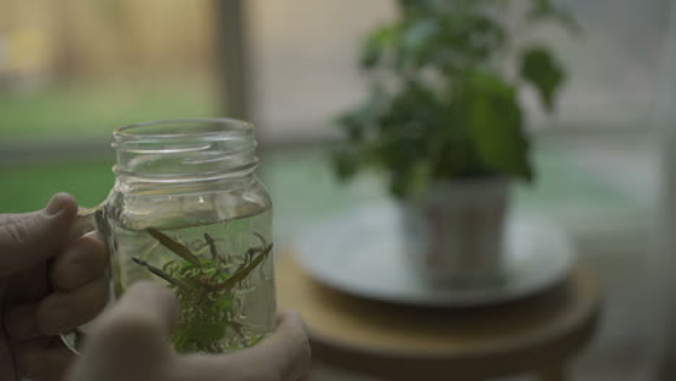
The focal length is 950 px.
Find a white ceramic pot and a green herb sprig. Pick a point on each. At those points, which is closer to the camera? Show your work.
White ceramic pot: pixel (457, 231), depth: about 81.5 cm
Green herb sprig: pixel (205, 293), depth: about 45.4 cm
Depths: 45.4 < 81.5
Closer: green herb sprig
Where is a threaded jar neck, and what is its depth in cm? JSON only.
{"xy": [185, 150], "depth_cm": 47.0}
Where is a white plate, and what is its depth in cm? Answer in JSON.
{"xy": [390, 279], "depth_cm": 86.3}
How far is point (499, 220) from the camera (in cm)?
82.4
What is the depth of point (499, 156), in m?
0.759
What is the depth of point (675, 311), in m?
1.210
